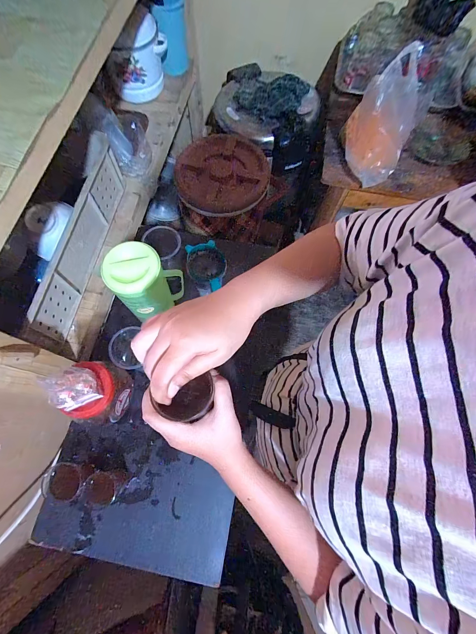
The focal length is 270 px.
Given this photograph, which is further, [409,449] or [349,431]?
[349,431]

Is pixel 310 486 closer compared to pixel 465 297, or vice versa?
pixel 465 297

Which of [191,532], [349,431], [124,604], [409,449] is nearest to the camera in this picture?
[409,449]

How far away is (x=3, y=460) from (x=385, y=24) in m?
1.511

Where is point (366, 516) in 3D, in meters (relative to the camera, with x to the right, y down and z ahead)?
(0.096, 0.153, 0.187)

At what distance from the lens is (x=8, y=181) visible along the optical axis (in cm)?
43.4

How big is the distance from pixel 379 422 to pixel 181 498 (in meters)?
0.488

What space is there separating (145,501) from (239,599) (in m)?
0.486

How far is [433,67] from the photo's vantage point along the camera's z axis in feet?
2.972

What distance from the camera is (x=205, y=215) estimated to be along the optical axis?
0.796 metres

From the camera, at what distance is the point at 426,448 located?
0.602 ft

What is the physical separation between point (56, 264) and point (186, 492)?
0.584 meters

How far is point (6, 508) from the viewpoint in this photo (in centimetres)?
49.5

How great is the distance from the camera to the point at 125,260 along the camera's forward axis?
503 millimetres

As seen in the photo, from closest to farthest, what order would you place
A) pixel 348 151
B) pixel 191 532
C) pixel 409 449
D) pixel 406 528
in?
1. pixel 406 528
2. pixel 409 449
3. pixel 191 532
4. pixel 348 151

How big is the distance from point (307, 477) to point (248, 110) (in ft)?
3.648

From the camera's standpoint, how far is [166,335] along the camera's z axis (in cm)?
23.8

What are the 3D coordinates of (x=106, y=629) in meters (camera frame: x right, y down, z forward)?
(-0.311, 0.745, 0.523)

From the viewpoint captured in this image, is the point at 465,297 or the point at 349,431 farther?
the point at 349,431

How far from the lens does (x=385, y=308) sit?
0.257 meters

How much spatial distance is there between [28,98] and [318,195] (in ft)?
2.312

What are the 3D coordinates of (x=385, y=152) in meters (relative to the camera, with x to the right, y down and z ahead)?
(0.367, -0.399, 0.747)

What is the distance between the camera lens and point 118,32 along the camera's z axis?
788 mm
